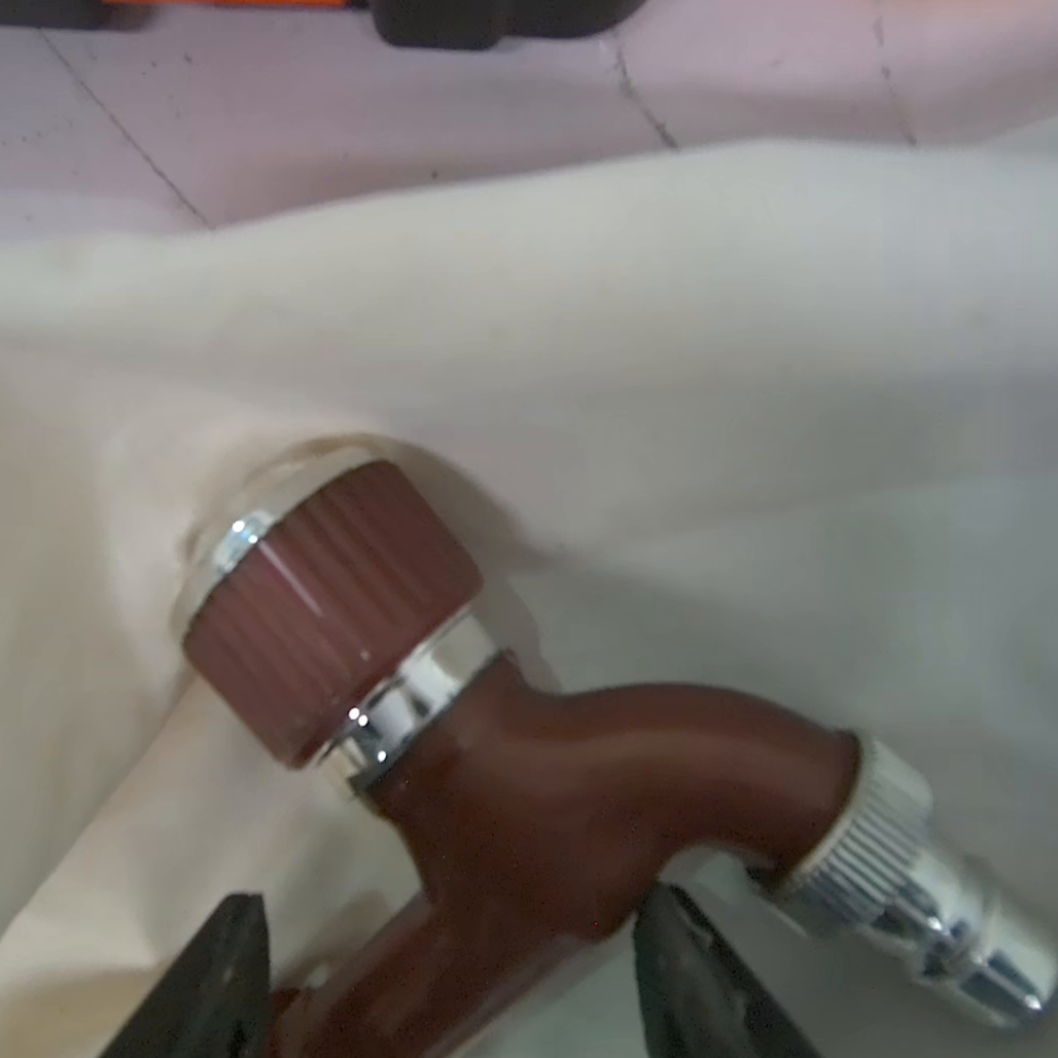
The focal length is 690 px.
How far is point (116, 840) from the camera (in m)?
0.121
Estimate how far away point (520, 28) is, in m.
0.112
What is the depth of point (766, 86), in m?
0.126
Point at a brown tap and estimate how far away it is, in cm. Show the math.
Pixel: (548, 797)
Endpoints: (336, 452), (580, 949)
Span in the image = sqrt((580 - 336)^2 + (949 - 452)^2) = 554 px
Real span ≈ 6.5 cm
Distance from the camera = focal length * real span / span in the image = 690 * 6.5 / 554 = 8.1 cm
